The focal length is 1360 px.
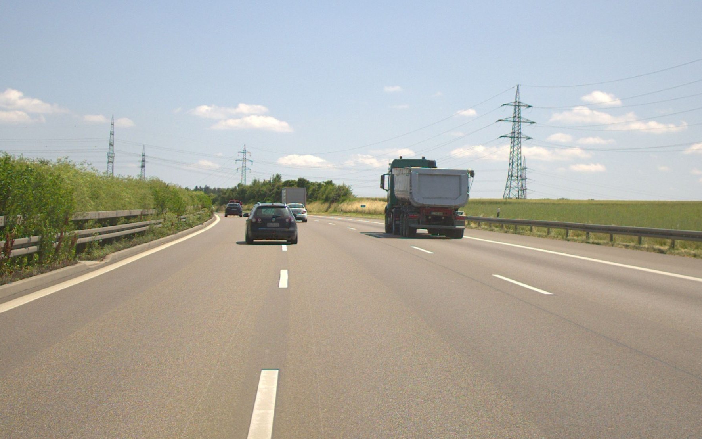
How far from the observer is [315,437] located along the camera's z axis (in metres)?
9.04

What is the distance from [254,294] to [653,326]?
757cm

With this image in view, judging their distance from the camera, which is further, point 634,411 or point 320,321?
point 320,321

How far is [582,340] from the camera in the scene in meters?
15.7

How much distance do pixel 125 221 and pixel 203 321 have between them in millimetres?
24264

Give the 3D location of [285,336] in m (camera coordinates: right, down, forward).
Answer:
(-0.76, 1.35, 15.76)

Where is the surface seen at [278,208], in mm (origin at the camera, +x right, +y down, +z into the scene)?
(-2456, -374, 46113)

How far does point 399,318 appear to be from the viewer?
18166mm

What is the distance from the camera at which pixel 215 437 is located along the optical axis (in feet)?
29.5

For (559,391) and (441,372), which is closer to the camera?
(559,391)

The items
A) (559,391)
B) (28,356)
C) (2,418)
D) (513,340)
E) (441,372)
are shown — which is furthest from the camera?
(513,340)

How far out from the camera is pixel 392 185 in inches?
2675

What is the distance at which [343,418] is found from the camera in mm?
9850

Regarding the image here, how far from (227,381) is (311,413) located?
1.95 meters

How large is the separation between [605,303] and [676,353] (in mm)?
6799

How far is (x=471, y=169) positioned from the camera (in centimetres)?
5723

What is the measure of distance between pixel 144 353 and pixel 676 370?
530cm

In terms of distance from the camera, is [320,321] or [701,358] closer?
[701,358]

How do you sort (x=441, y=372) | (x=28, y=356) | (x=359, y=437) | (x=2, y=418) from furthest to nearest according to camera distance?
(x=28, y=356) → (x=441, y=372) → (x=2, y=418) → (x=359, y=437)

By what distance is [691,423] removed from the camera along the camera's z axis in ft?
32.1

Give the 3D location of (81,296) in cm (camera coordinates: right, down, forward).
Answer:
(-435, 123, 2187)

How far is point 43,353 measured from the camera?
546 inches

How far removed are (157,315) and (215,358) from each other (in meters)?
5.09
